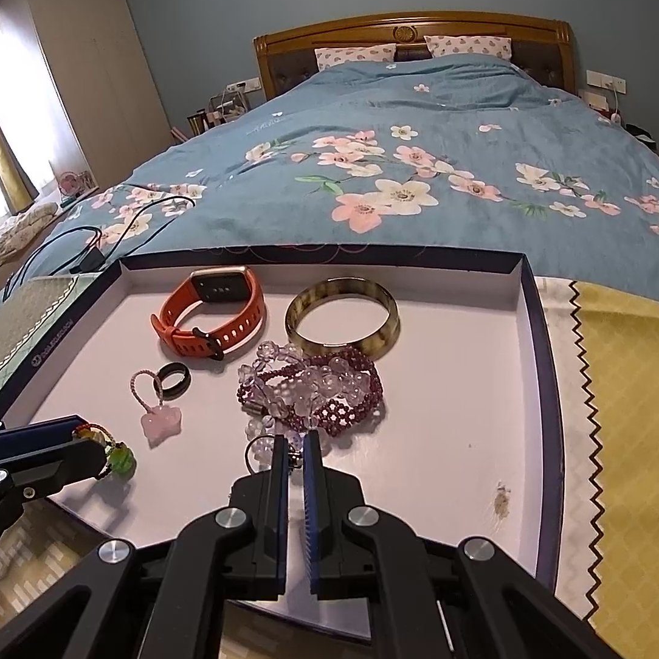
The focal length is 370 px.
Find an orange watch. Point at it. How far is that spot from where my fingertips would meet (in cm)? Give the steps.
Where the fingertips would meet: pixel (295, 457), depth ~ 12.9 cm
Orange watch: pixel (214, 286), depth ~ 23.8 cm
Ahead = object depth - fingertip depth = 23.8 - 12.9 = 10.9 cm
Right of the fingertips ~ -5.2 cm
Down from the fingertips ~ -8.1 cm
Distance = sqrt(ahead**2 + right**2 + down**2) = sqrt(10.9**2 + (-5.2)**2 + (-8.1)**2) = 14.5 cm
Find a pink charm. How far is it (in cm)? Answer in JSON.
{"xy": [163, 422], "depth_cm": 18.0}
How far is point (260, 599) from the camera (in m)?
0.067
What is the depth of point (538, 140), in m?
0.654
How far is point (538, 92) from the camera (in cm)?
102.4
